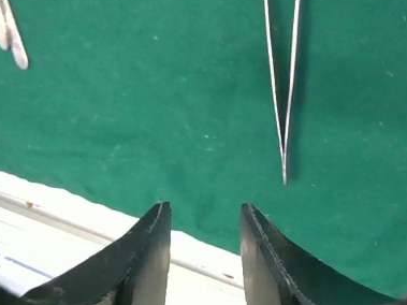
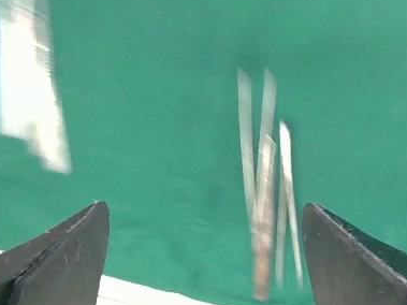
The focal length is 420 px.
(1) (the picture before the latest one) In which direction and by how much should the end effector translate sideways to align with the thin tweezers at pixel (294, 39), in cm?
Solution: Estimate: 3.8 cm right.
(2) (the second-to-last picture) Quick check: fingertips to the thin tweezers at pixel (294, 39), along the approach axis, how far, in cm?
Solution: 7.5 cm more.
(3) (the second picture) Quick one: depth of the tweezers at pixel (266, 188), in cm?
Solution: The camera is 31.1 cm from the tweezers at pixel (266, 188).
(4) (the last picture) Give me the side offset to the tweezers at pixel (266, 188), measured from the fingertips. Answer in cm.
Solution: For the tweezers at pixel (266, 188): 4.4 cm right.
